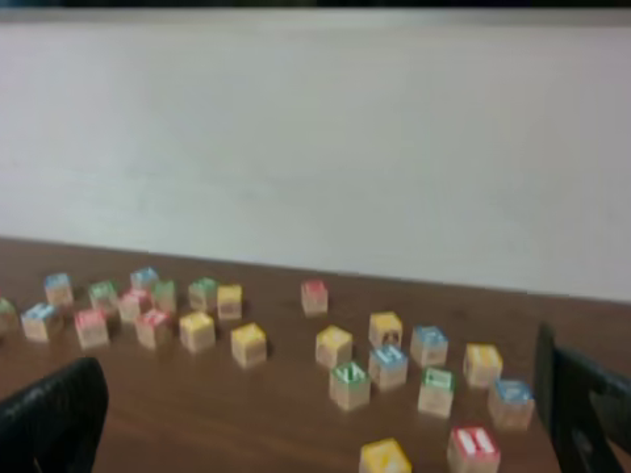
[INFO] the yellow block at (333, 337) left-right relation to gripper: right
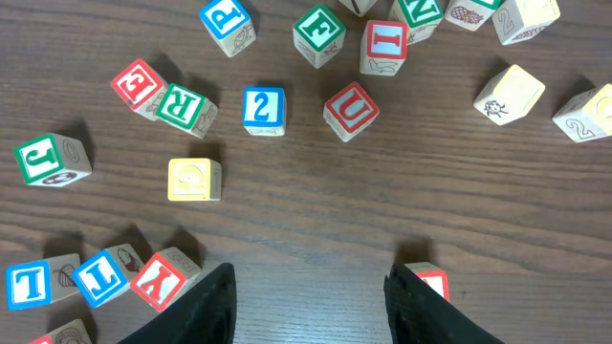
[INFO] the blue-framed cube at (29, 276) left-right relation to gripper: left
